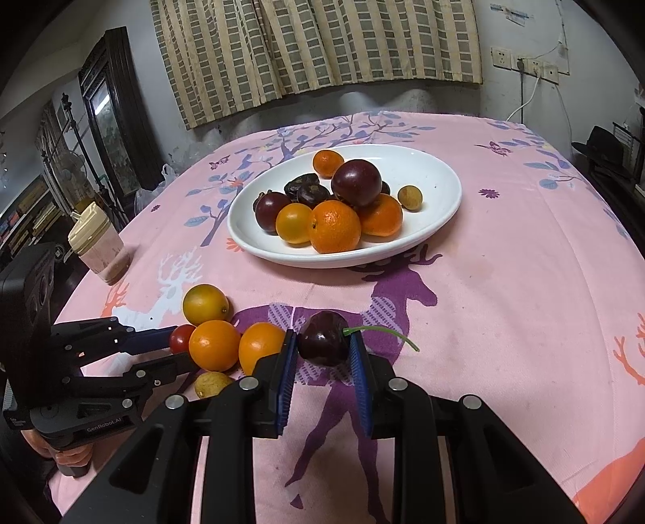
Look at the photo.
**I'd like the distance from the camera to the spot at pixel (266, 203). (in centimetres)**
23.8 centimetres

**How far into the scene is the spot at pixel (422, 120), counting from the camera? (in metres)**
0.470 metres

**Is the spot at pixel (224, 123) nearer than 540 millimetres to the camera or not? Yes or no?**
No

